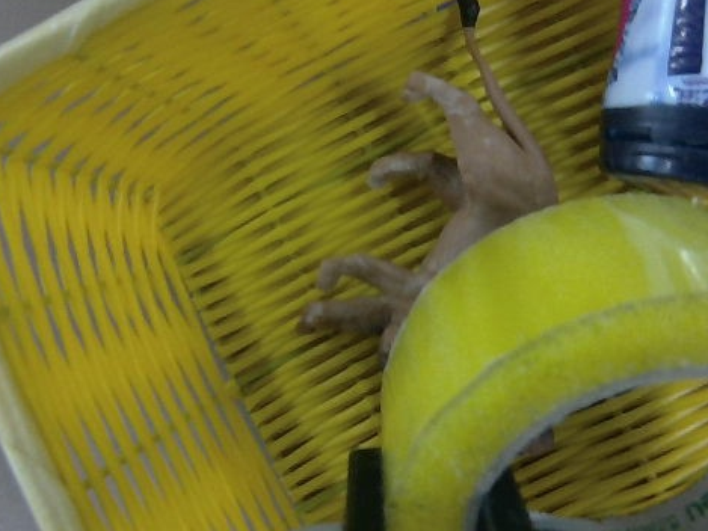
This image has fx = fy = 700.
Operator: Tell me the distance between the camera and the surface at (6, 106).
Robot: Around 17.8 centimeters.
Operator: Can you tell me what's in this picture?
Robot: A yellow woven basket holds a brown toy animal with a long tail, partly hidden behind a big roll of yellow tape, with part of a dark-capped container at the upper right.
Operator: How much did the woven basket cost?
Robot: The photo can't tell us what the basket cost.
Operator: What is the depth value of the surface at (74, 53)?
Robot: Around 17.1 centimeters.
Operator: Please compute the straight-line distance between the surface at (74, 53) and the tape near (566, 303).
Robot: Around 13.0 centimeters.
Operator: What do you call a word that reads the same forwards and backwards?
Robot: A palindrome.
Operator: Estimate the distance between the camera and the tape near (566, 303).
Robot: Around 11.9 centimeters.
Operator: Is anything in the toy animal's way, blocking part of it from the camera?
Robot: Yes, the roll of yellow tape.
